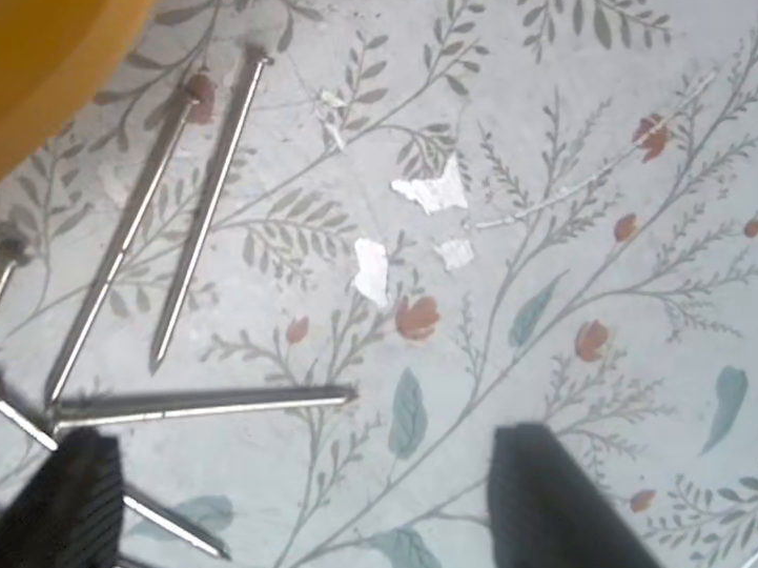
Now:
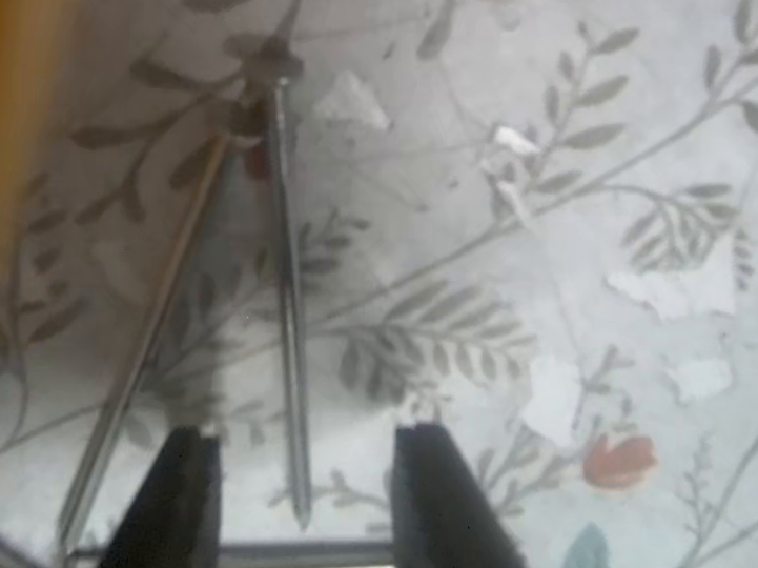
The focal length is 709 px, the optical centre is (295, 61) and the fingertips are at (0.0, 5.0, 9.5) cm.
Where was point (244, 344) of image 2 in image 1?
[185, 234]
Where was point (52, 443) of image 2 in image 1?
[60, 313]
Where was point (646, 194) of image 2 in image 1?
[405, 130]
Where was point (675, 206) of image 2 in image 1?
[422, 137]
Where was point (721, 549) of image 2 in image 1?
[492, 387]
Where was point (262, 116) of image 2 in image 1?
[198, 85]
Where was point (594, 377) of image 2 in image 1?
[393, 253]
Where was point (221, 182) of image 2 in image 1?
[175, 126]
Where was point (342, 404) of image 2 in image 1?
[245, 277]
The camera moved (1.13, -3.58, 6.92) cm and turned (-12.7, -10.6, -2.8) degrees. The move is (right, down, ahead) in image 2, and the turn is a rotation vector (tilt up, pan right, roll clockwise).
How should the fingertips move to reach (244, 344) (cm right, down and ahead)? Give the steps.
Same point in image 1: (185, 234)
Lens distortion: small
Without the rotation = (185, 234) rotated by (12.7, 10.6, 2.8) degrees = (315, 70)
Disparity in y = 70 − 344 = -274 px
Pixels from centre = 70 − 61 = 9 px
Depth = (focal length × move down − pixels from centre × move ahead) / disparity = (709 × (-3.58) − 9 × 6.92) / (-274) = (-2538.22 − 62.28) / (-274) = -2600.5 / (-274) = 9.5 cm
Right of the camera ≈ -0.7 cm
Down from the camera ≈ 3.5 cm
From the fingertips = (right, down, depth) − fingertips = (-0.7, 3.5, 9.5) − (0.0, 5.0, 9.5) = (-0.7, -1.5, 0.0) cm
Would the fingertips close on that exact spot? maybe
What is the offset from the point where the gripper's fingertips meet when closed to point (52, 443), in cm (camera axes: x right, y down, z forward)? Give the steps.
Same point in image 1: (60, 313)
Lens distortion: small
Without the rotation = (60, 313) rotated by (12.7, 10.6, 2.8) degrees = (200, 132)
Disparity in y = 132 − 443 = -311 px
Pixels from centre = 132 − 61 = 71 px
Depth = (focal length × move down − pixels from centre × move ahead) / disparity = (709 × (-3.58) − 71 × 6.92) / (-311) = (-2538.22 − 491.32) / (-311) = -3029.54 / (-311) = 9.7 cm
Right of the camera ≈ -3.4 cm
Down from the camera ≈ 4.9 cm
From the fingertips = (right, down, depth) − fingertips = (-3.4, 4.9, 9.7) − (0.0, 5.0, 9.5) = (-3.4, -0.1, 0.2) cm
Would the fingertips close on that exact spot? maybe
